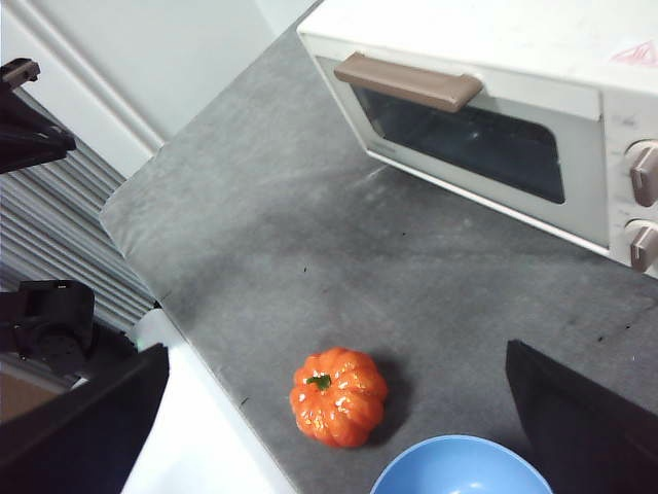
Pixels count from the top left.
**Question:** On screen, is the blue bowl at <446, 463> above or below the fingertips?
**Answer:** below

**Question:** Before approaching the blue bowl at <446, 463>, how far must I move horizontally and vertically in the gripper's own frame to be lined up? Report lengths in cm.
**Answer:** right: 7.9 centimeters, down: 20.0 centimeters

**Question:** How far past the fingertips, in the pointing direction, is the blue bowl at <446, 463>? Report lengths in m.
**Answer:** 0.156 meters

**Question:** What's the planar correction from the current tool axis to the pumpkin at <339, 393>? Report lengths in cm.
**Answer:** right: 0.2 centimeters, down: 17.7 centimeters

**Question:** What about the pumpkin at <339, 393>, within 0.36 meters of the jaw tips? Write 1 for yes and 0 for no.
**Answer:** 1

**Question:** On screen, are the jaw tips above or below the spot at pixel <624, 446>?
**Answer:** above

